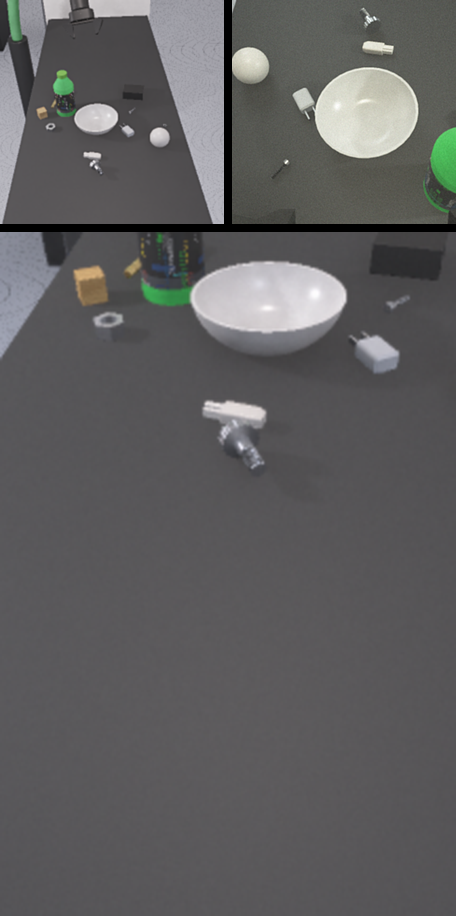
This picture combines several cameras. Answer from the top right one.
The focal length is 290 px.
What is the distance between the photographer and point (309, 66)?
0.484 m

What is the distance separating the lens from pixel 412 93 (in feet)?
1.248

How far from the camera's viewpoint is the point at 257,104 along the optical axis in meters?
0.463

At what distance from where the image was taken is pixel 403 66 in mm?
454

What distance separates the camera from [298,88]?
46.5 centimetres

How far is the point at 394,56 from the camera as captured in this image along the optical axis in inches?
18.36

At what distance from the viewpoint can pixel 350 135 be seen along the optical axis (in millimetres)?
406

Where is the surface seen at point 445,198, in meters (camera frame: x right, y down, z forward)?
(0.103, 0.087, 0.294)

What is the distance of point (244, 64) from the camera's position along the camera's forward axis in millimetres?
437

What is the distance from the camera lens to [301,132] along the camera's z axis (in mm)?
426

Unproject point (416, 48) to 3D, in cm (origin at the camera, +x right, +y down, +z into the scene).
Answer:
(11.6, -10.3, 46.8)

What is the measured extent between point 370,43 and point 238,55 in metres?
0.205

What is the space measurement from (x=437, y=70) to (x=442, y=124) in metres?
0.092

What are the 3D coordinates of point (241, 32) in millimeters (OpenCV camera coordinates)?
(-191, -148, 548)

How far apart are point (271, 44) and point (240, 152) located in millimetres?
203
